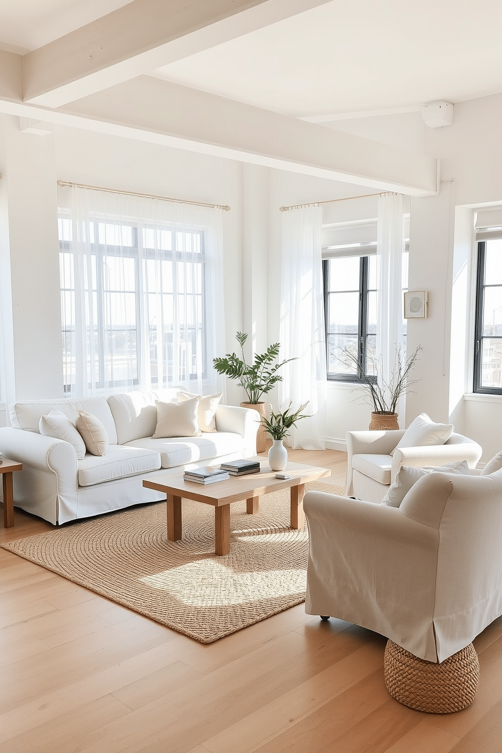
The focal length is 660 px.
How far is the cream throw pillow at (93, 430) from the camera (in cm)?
509.0
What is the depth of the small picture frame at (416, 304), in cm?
631.2
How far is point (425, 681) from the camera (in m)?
2.568
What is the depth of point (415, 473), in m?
2.975
